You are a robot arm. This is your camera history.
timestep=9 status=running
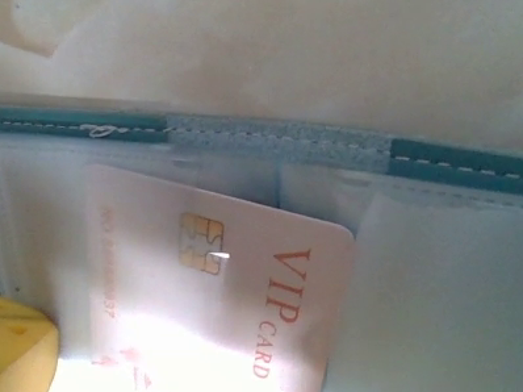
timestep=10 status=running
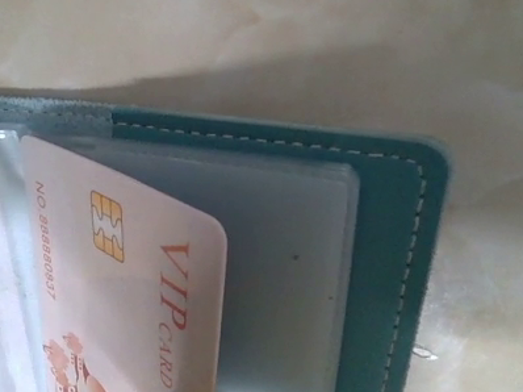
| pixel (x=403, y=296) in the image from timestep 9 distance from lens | 10 centimetres |
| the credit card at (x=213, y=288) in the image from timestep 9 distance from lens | 10 centimetres |
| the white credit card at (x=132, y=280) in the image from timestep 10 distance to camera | 9 centimetres |
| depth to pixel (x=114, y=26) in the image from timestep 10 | 9 centimetres |
